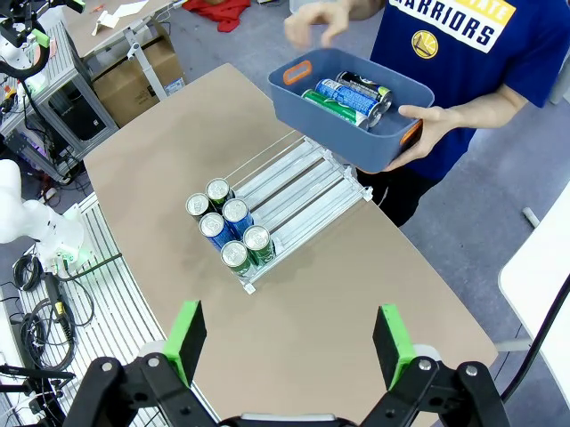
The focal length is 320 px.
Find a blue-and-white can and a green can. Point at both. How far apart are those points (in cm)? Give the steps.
Blue-and-white can: at (238, 217), depth ~ 62.8 cm
Green can: at (258, 240), depth ~ 60.9 cm
Gap in the image plane ~ 6.1 cm
Depth gap = 62.8 - 60.9 = 1.9 cm
Distance = sqrt(gap in the image plane**2 + depth gap**2) = sqrt(6.1**2 + 1.9**2) = 6.4 cm
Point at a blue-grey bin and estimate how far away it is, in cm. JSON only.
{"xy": [372, 149], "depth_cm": 48.6}
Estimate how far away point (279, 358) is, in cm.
65.4
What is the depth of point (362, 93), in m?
0.56
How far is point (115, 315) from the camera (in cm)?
84.1
